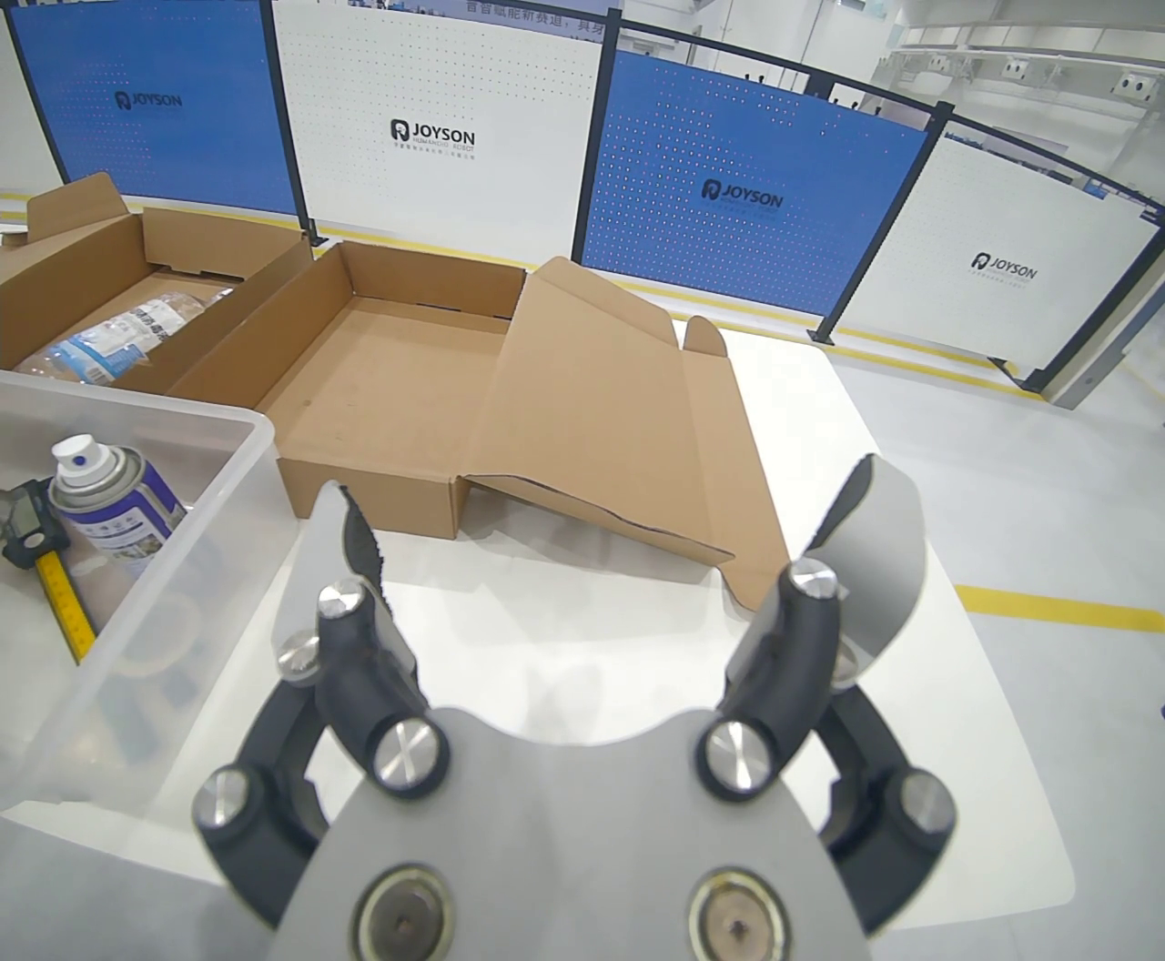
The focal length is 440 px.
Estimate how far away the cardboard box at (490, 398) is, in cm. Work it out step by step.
Actual size ≈ 48.3 cm
Endpoints: (221, 344), (757, 453)
Size in the image = √((757 - 221)² + (453 - 344)²) = 547 px
Distance = focal length · actual size / size in the image = 440 · 48.3 / 547 = 38.9 cm
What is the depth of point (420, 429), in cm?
38.8
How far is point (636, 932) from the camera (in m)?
0.042
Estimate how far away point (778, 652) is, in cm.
6.7
